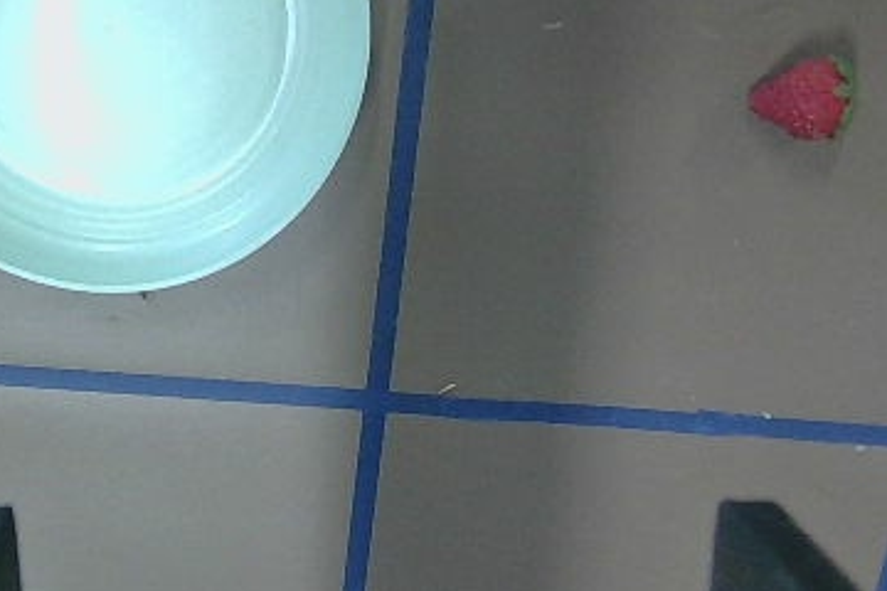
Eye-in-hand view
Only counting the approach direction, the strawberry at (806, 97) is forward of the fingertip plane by 276 millimeters.
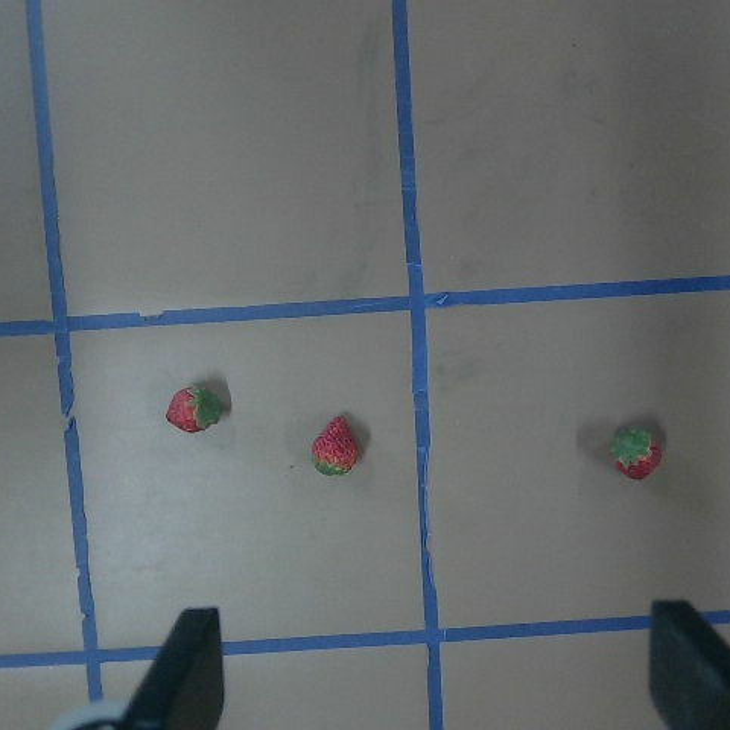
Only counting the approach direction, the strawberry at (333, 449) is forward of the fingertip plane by 306 millimeters.
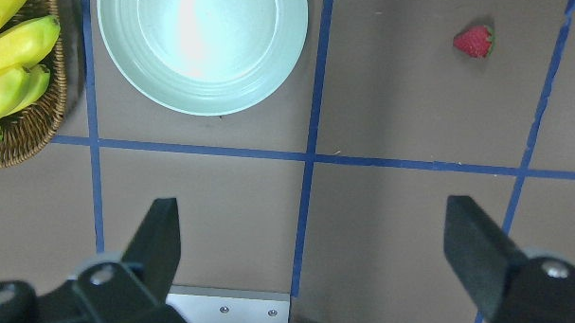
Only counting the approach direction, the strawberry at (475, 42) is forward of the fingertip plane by 276 millimeters.
